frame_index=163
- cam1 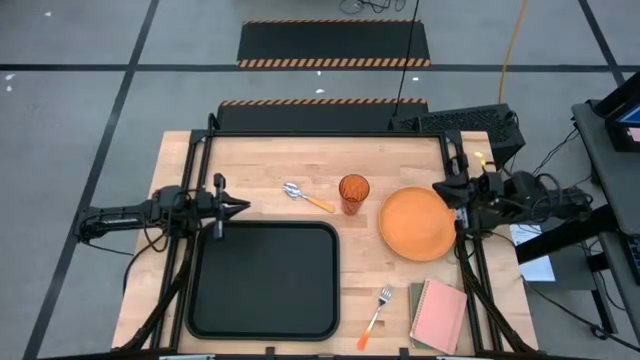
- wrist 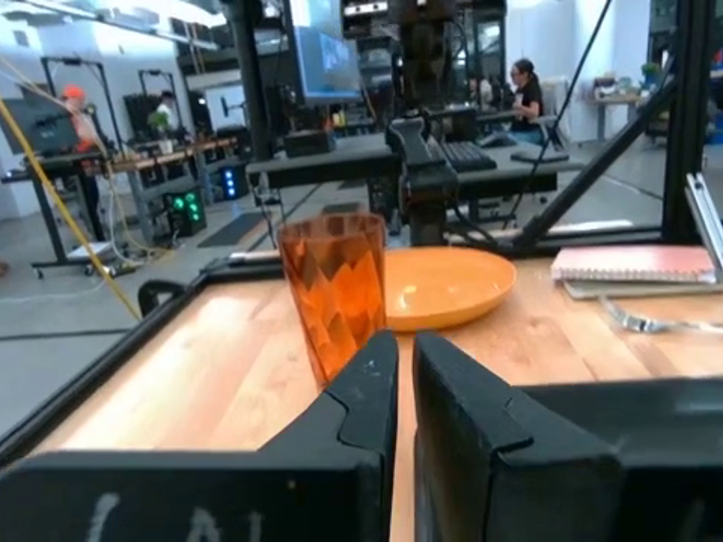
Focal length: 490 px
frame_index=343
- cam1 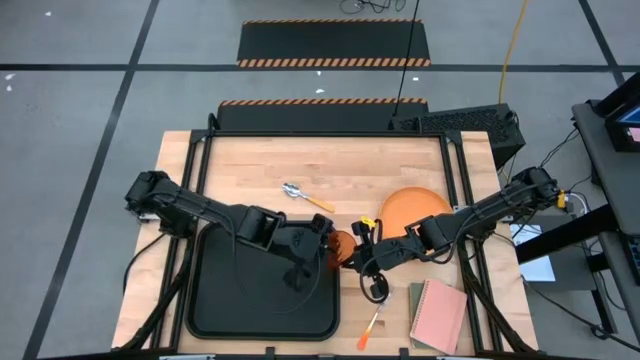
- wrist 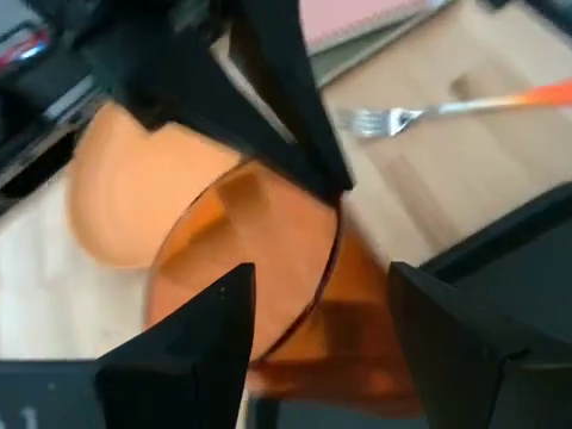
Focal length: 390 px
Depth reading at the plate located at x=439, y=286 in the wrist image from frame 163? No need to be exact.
65 cm.
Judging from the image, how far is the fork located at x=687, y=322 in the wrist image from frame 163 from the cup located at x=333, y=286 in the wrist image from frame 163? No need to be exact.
37 cm.
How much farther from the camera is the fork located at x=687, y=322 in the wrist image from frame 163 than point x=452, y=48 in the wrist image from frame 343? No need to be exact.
13 cm.
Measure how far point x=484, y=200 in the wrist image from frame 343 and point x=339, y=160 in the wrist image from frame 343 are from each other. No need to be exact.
22 cm.
